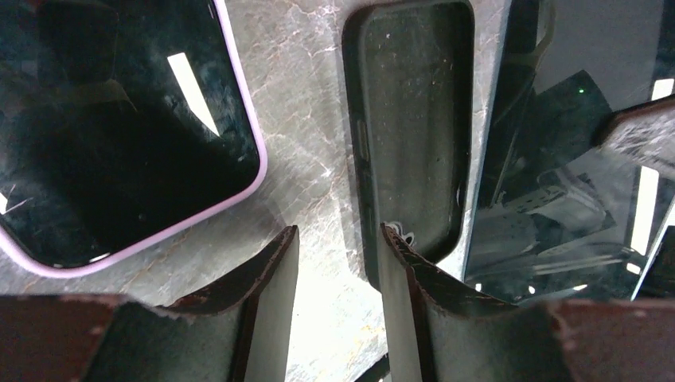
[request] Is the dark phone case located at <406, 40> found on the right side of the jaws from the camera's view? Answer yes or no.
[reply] yes
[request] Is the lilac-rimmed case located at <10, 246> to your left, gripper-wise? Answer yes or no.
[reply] yes
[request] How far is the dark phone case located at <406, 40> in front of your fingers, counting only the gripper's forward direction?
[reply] 0.074 metres along the approach axis.
